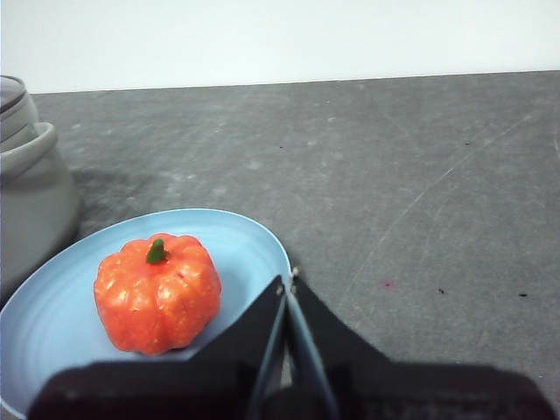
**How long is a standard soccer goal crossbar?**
About 7.3 metres (24 feet)

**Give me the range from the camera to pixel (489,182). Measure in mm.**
387

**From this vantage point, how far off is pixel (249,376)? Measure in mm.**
66

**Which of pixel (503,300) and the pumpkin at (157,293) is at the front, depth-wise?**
pumpkin at (157,293)

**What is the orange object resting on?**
A light blue plate

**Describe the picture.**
A dark gripper reaches over a grey tabletop, near a blue plate holding a small orange pumpkin, with a grey rounded object at the left edge.

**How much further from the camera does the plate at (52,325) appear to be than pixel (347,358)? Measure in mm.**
206

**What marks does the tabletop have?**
The dark grey surface has faint scratches and a few small specks, one of them reddish.

